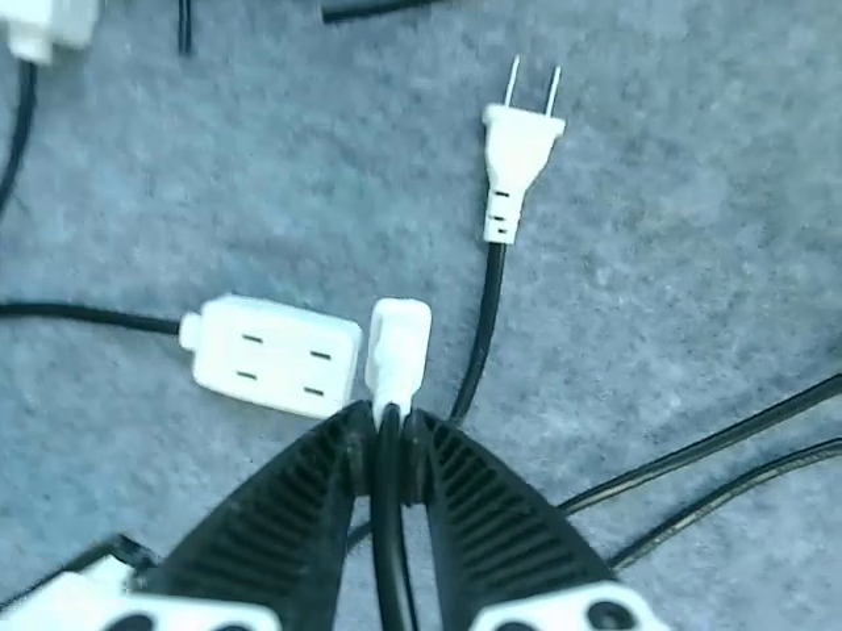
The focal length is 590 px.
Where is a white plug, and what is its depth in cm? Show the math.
Pixel: (267, 354)
Edges: (179, 331), (352, 374)
Apparent span = √((352 - 179)² + (374 - 331)²) = 178 px
True span ≈ 5.6 cm
Distance from the camera = focal length · true span / apparent span = 590 · 5.6 / 178 = 18.6 cm
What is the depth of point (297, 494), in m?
0.10
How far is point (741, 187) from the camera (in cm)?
17.9
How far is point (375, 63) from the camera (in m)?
0.18
